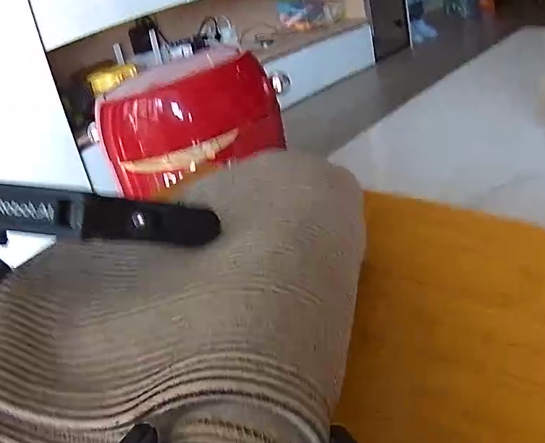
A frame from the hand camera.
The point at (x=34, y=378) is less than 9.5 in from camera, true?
yep
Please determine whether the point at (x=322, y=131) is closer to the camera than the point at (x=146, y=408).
nope
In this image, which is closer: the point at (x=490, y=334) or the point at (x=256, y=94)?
the point at (x=490, y=334)
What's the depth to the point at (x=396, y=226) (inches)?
13.1 in
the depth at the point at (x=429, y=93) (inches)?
36.2 in
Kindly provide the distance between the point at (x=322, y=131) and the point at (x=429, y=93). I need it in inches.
41.8 in
